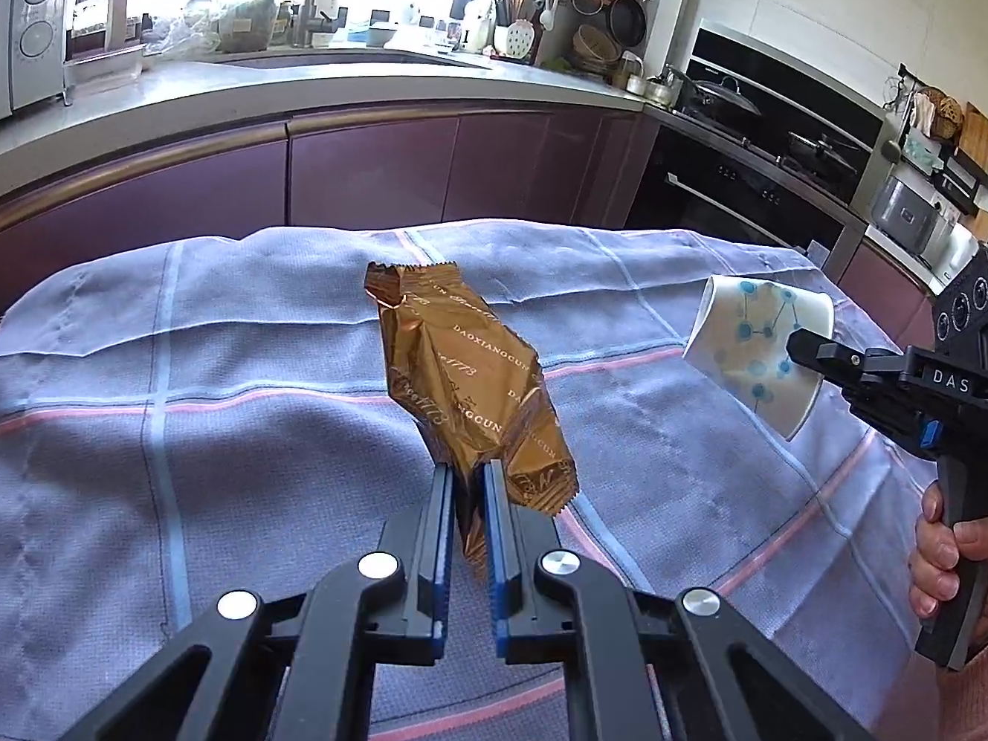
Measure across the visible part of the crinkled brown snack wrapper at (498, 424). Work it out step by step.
Physical span ≈ 9.9 cm
Endpoints: (389, 267), (559, 512)
Span in pixels = √((559 - 389)² + (512 - 267)²) = 298 px
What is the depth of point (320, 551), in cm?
15.0
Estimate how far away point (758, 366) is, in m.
0.199
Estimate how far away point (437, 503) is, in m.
0.097
